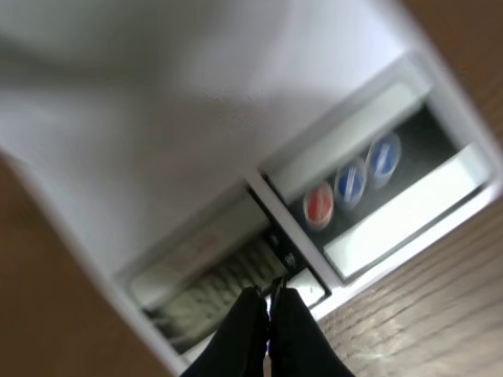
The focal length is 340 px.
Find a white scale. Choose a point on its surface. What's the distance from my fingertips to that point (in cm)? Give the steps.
Where the fingertips would meet: at (267, 309), depth ≈ 9.5 cm
White scale: at (169, 172), depth ≈ 13.2 cm
Ahead = object depth − fingertip depth = 13.2 − 9.5 = 3.7 cm
Right of the fingertips ≈ -3.8 cm
Down from the fingertips ≈ -4.0 cm
Total distance = √(ahead² + right² + down²) = √(3.7² + (-3.8)² + (-4.0)²) = 6.6 cm
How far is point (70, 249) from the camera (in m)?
0.17
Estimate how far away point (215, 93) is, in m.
0.12
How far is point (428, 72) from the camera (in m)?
0.12
